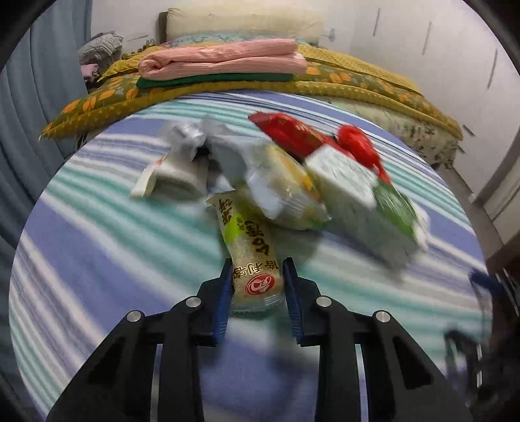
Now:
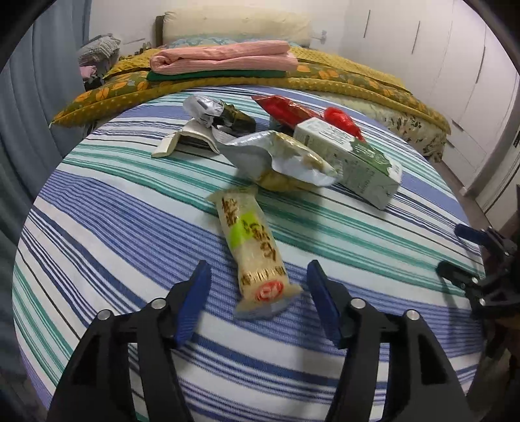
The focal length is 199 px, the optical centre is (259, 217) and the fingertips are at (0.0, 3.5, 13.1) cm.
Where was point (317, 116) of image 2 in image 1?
[330, 142]
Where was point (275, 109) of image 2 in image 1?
[279, 134]
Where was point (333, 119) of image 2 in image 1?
[351, 146]
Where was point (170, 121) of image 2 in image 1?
[155, 142]
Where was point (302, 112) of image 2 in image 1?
[312, 138]
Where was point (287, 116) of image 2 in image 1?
[294, 143]
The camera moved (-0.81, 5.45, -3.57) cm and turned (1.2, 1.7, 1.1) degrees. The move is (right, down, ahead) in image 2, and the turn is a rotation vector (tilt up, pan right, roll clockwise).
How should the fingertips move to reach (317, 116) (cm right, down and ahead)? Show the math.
Match in image 1: (330, 142)
Lens distortion: too large to triangulate
Depth: about 22.1 cm
Right of the camera: about 7.3 cm
Down from the camera: about -12.8 cm
Offset = (right, down, depth) - fingertips = (7.3, -12.8, 22.1) - (0.0, 3.5, 13.1) = (7.3, -16.3, 9.0) cm
Between the fingers? no
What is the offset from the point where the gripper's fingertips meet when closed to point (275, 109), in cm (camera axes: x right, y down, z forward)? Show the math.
Match in image 1: (279, 134)
Lens distortion: too large to triangulate
Depth: about 22.0 cm
Right of the camera: about 2.0 cm
Down from the camera: about -13.3 cm
Offset = (right, down, depth) - fingertips = (2.0, -13.3, 22.0) - (0.0, 3.5, 13.1) = (2.0, -16.8, 8.9) cm
Between the fingers? no
